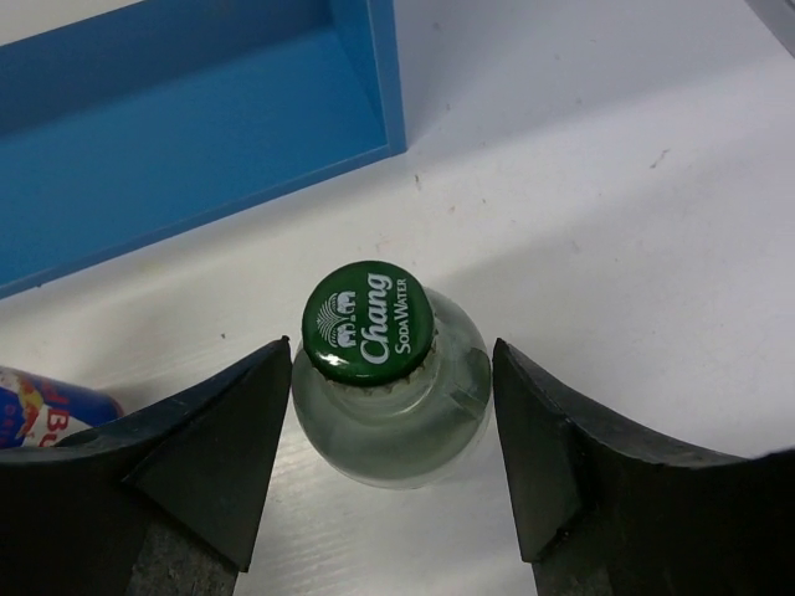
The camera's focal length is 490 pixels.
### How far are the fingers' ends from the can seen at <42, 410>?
16 centimeters

